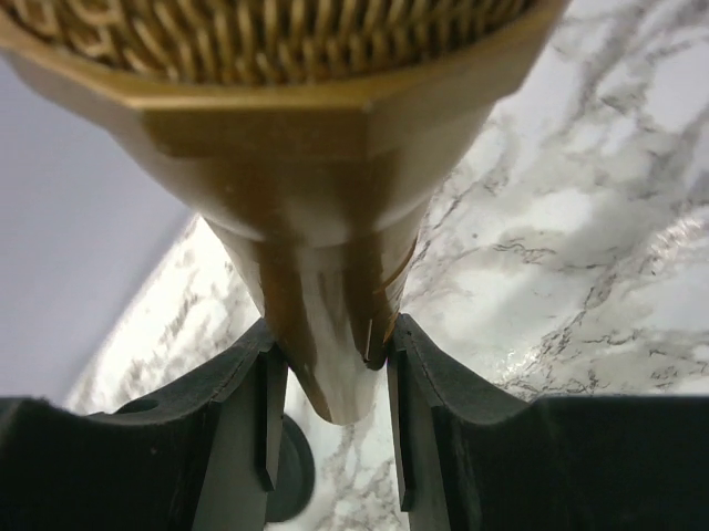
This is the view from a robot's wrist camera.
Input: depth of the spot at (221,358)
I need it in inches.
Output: 4.1 in or so.
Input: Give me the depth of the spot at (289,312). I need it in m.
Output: I'd say 0.091 m.
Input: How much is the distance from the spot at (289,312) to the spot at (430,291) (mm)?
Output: approx 270 mm
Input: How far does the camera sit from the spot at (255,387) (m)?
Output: 0.093 m, roughly.
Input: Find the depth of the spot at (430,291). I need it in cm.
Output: Close to 35.1 cm.
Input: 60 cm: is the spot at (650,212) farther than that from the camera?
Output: no
